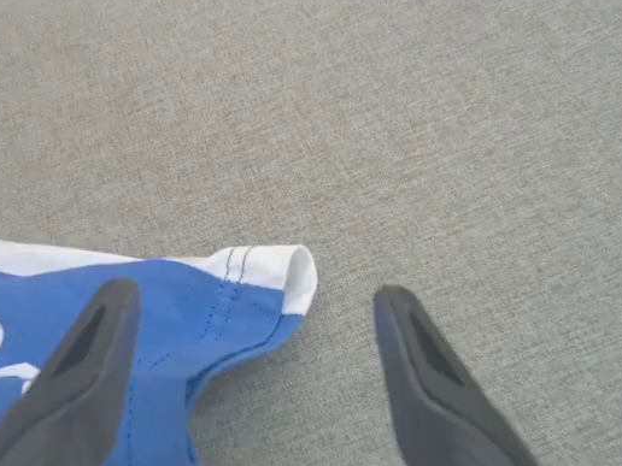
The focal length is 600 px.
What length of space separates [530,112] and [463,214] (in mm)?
49

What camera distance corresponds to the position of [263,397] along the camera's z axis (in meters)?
0.17

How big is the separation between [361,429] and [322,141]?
0.335ft

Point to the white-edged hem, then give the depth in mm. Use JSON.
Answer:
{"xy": [292, 269], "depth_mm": 174}

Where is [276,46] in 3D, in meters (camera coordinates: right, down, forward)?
(-0.014, -0.078, 0.249)

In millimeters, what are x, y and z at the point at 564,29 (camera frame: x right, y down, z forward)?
(95, -77, 238)

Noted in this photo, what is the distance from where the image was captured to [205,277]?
0.17 metres

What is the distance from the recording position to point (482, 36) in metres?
0.24

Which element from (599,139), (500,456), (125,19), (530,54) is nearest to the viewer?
(500,456)

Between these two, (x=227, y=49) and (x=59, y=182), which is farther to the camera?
(x=227, y=49)

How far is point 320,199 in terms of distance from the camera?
205 millimetres

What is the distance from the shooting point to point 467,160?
20.8 centimetres

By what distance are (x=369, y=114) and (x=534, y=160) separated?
58 mm

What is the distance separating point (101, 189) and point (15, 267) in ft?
0.14

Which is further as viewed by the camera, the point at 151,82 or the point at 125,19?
the point at 125,19

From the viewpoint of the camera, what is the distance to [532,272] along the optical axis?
186 millimetres

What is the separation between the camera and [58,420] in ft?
0.24

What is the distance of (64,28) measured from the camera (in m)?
0.28
